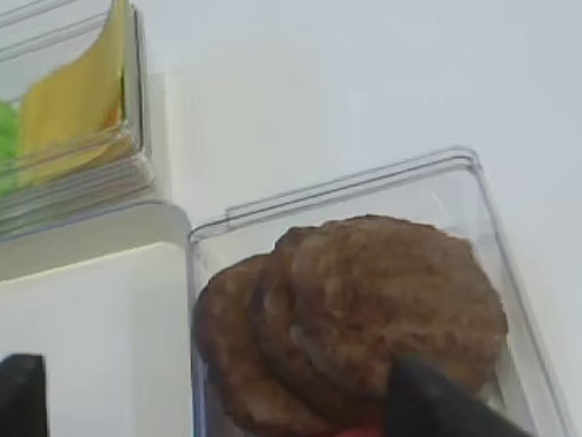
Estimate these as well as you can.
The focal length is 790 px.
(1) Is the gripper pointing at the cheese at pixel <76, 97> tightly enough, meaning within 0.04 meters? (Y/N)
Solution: N
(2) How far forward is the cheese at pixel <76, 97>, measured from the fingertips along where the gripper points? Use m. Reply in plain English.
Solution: 0.364 meters along the approach axis.
